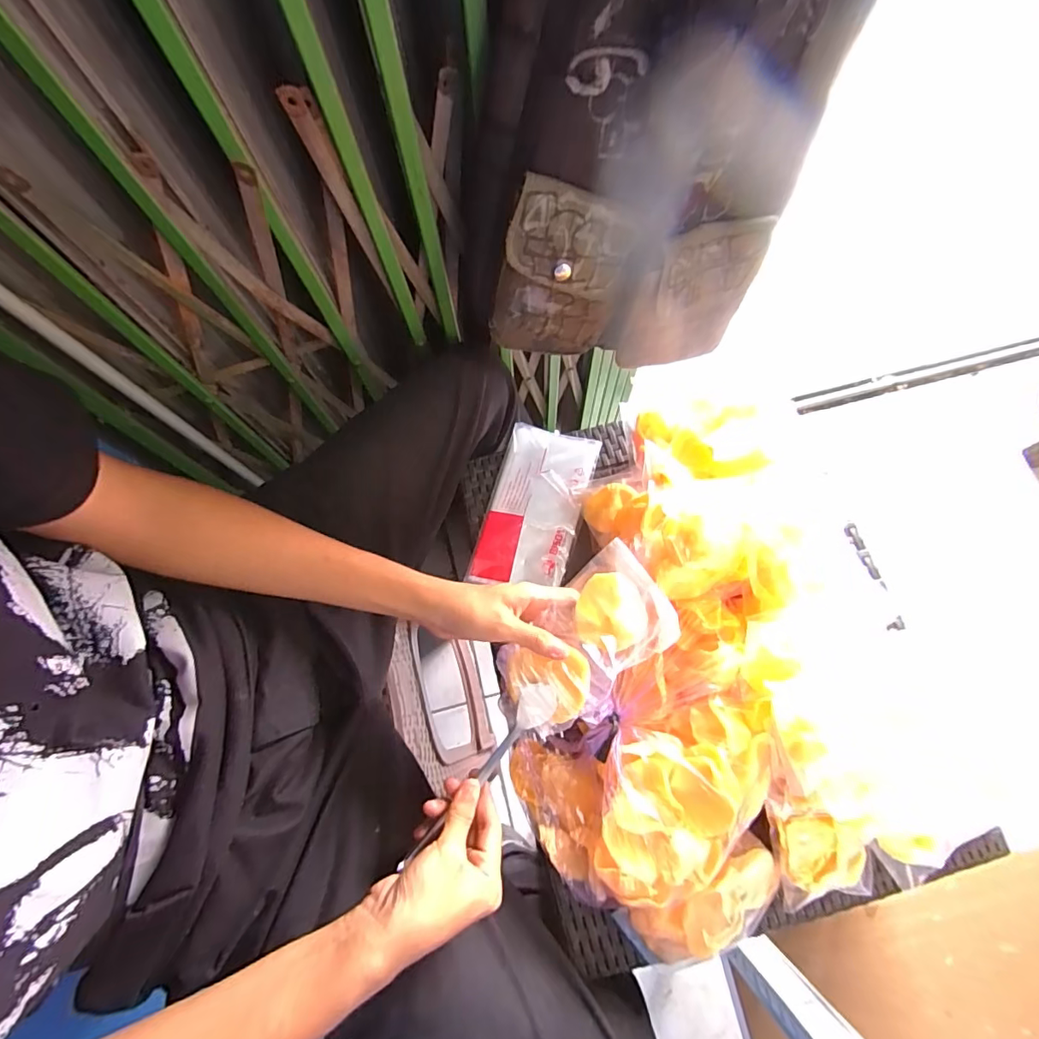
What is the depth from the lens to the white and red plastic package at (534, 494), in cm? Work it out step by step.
Opposite edges: (556, 432), (513, 583)
True size across the view ≈ 18.6 cm
Apparent size = √((556 − 513)² + (583 − 432)²) = 157 px
Focal length ≈ 490 px
Depth = focal length × true size ÷ apparent size = 490 × 18.6 ÷ 157 = 58.1 cm
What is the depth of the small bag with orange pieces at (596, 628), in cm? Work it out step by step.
Opposite edges: (512, 722), (655, 583)
True size across the view ≈ 16.5 cm
Apparent size = √((655 − 512)² + (722 − 583)²) = 199 px
Depth = focal length × true size ÷ apparent size = 490 × 16.5 ÷ 199 = 40.6 cm
